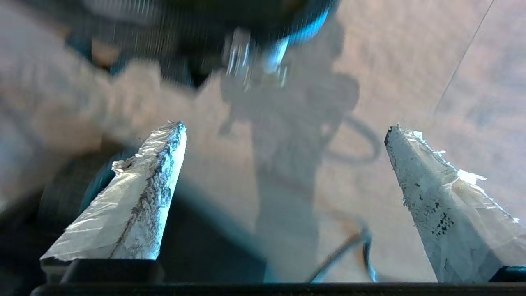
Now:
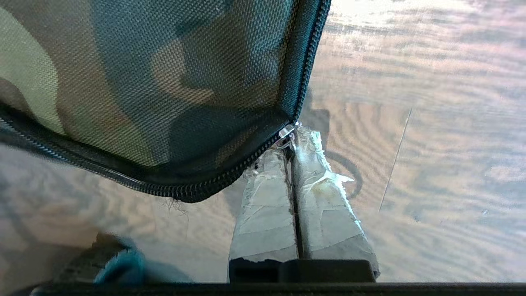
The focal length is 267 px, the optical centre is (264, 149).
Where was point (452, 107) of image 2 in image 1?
out of view
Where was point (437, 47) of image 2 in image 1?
out of view
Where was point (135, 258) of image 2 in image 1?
hidden
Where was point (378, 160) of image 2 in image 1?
[447, 39]
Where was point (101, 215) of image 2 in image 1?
[103, 114]
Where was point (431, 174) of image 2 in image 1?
[520, 61]
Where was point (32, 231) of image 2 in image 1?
[35, 132]
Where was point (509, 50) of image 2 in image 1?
out of view
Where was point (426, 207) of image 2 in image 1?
[497, 111]
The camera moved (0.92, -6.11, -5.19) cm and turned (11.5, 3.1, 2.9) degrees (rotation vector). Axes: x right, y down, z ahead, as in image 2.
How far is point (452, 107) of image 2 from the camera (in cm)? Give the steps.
In image 1: out of view, so can't triangulate
Depth ≈ 24.6 cm
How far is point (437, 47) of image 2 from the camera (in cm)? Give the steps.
In image 1: out of view, so can't triangulate
Depth ≈ 22.5 cm
